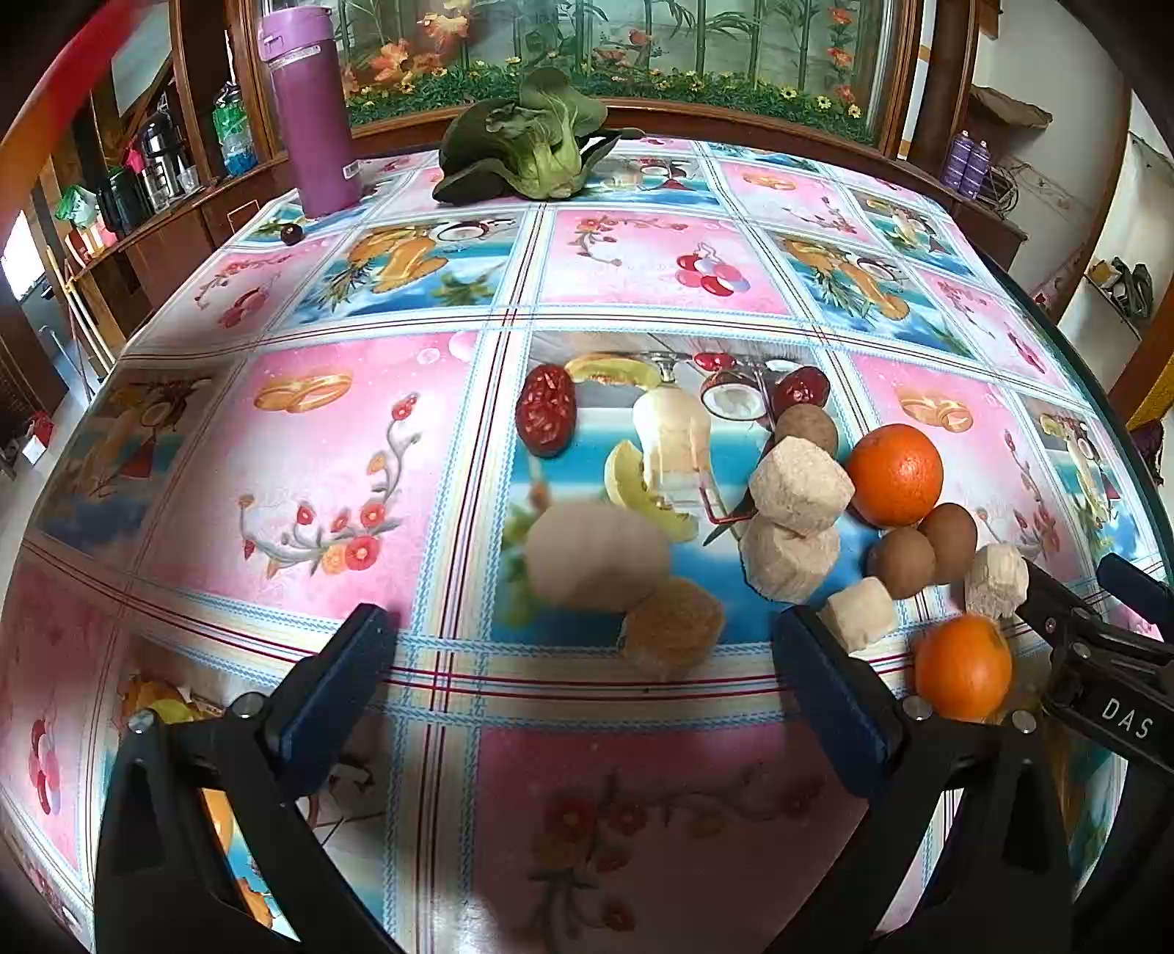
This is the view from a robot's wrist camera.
To put the larger round orange at 894,473 where the wrinkled red date is, should it go right or left in the photo?
left
Going by the photo, to move the tan disc to where the larger round orange at 894,473 is, would you go right or left?
right
Given a 0.9 cm finger opening, is the wrinkled red date too wide? Reply YES or NO.
YES
With respect to the picture, does the wrinkled red date head down or up to reach the tan disc?
down
Within the camera frame, is the larger round orange at 894,473 situated up or down from the tan disc?
up
